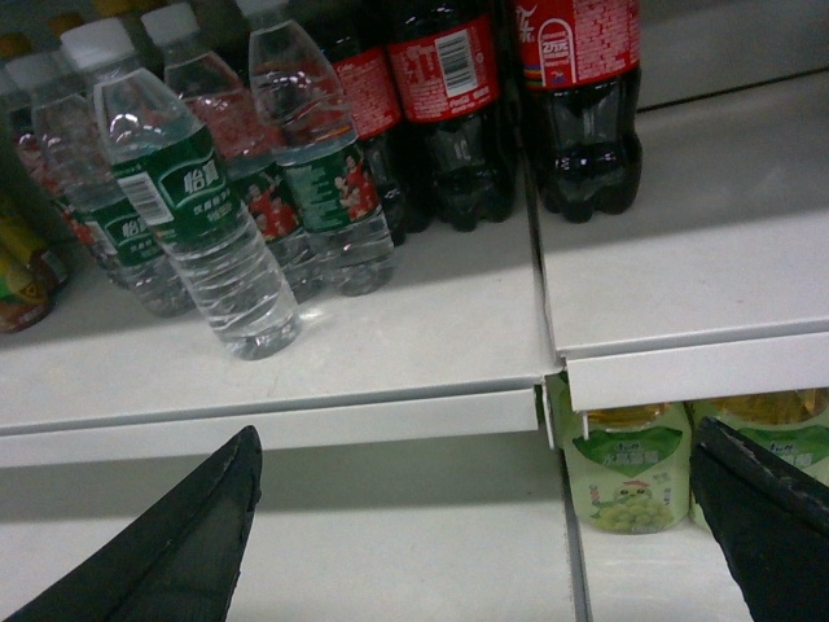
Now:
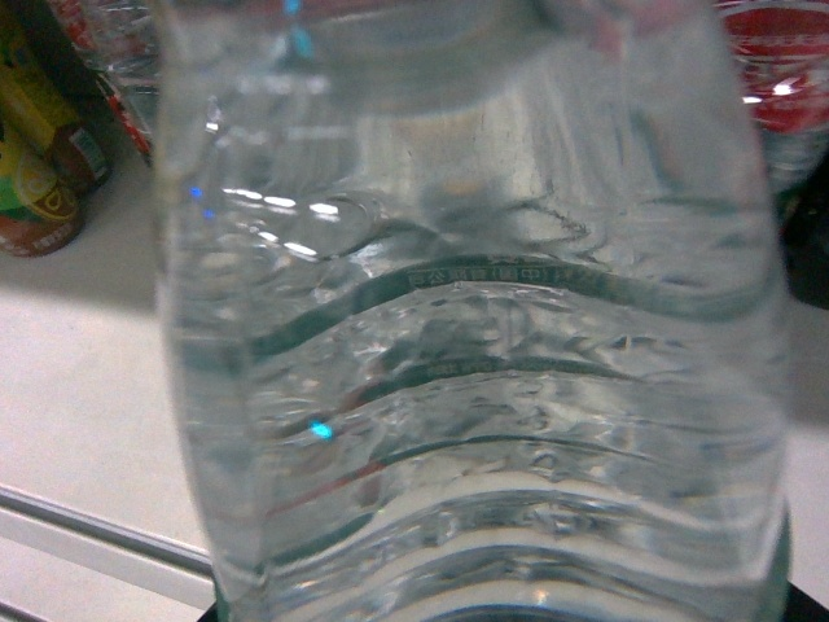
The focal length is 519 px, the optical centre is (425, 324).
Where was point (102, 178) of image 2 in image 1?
[64, 282]
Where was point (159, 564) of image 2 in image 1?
[102, 431]
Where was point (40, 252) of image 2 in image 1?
[23, 325]
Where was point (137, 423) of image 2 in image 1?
[89, 380]
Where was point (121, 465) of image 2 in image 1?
[79, 398]
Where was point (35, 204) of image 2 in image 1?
[20, 292]
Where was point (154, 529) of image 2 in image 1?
[99, 416]
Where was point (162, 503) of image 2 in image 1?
[103, 404]
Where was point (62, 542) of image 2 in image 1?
[46, 443]
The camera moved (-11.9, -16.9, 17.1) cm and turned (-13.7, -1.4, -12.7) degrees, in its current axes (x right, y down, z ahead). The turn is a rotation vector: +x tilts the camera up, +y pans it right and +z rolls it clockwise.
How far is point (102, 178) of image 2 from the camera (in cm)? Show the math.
In image 1: (64, 282)
Lens distortion: small
Without the rotation = (64, 282) rotated by (13.7, 1.4, 12.7) degrees = (92, 72)
Shift in y = 72 − 178 = -106 px
Pixels from centre = 72 − 324 = -252 px
Depth = (focal length × move down − pixels from centre × move ahead) / shift = (519 × (-16.9) − (-252) × 17.1) / (-106) = (-8771.1 − (-4309.2)) / (-106) = -4461.9 / (-106) = 42.1 cm
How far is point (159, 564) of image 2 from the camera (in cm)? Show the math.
In image 1: (102, 431)
Lens distortion: small
Without the rotation = (102, 431) rotated by (13.7, 1.4, 12.7) degrees = (119, 235)
Shift in y = 235 − 564 = -329 px
Pixels from centre = 235 − 324 = -89 px
Depth = (focal length × move down − pixels from centre × move ahead) / shift = (519 × (-16.9) − (-89) × 17.1) / (-329) = (-8771.1 − (-1521.9)) / (-329) = -7249.2 / (-329) = 22.0 cm
